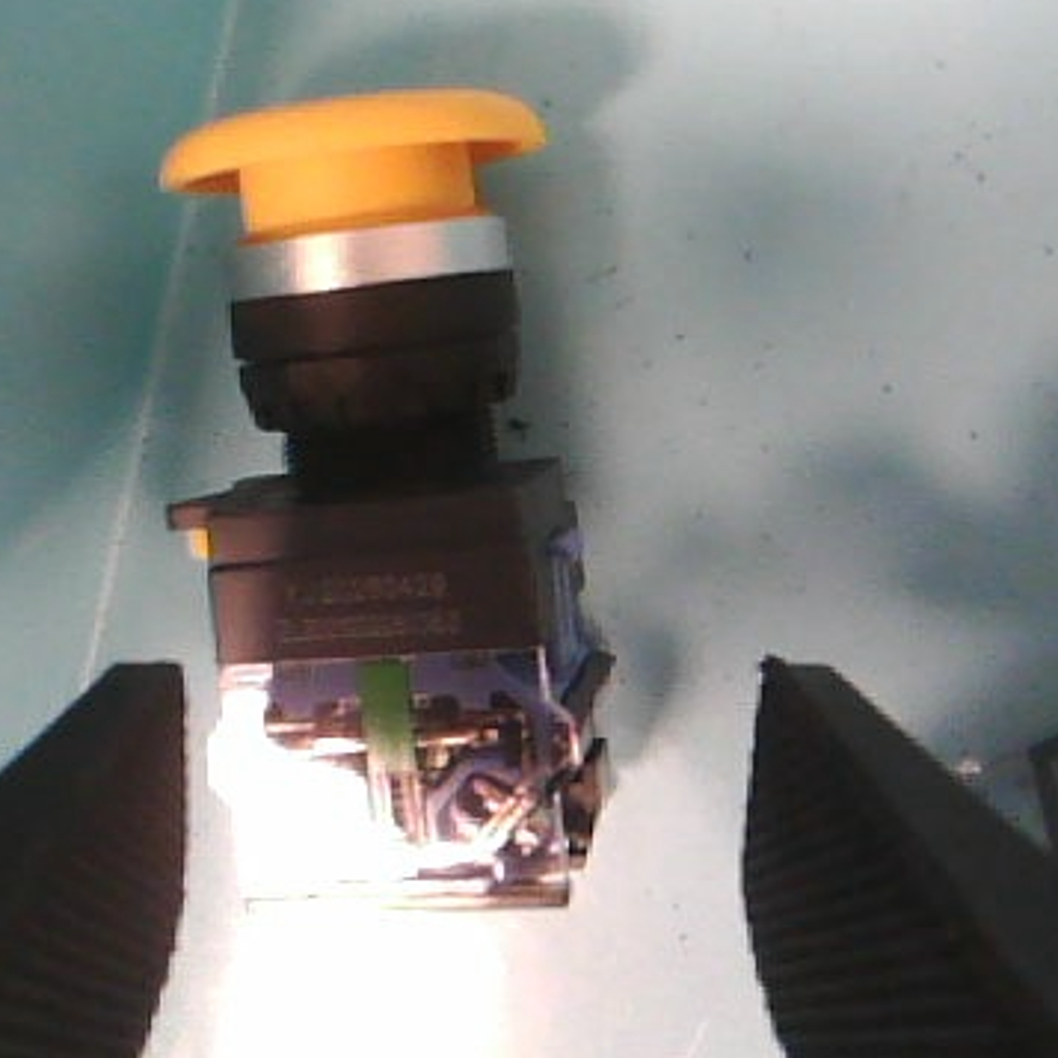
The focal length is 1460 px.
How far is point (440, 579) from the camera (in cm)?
13.7
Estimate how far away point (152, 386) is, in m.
0.184
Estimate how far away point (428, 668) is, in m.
0.138
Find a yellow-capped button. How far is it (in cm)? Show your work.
Position in the image: (371, 158)
Opposite edges: (165, 185), (544, 139)
Apparent size = sqrt((544 - 165)^2 + (185 - 139)^2) = 382 px
Actual size: about 3.8 cm
Distance from the camera = focal length * actual size / apparent size = 1460 * 3.8 / 382 = 14.5 cm
